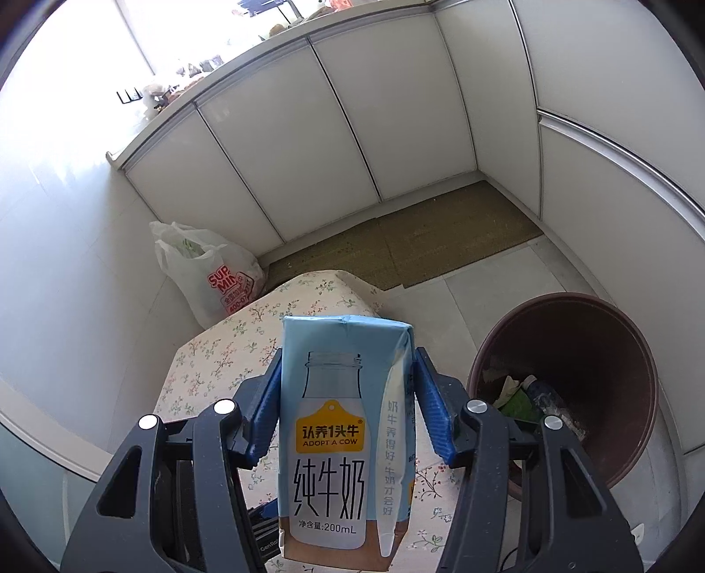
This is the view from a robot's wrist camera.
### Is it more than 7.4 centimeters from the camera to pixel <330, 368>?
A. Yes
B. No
A

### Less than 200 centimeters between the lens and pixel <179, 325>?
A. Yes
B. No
A

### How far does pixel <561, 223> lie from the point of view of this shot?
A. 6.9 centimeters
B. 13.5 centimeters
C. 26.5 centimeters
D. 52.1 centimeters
D

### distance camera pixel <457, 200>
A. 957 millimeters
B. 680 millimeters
A

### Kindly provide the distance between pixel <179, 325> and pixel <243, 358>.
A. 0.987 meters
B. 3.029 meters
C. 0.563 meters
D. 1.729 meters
C

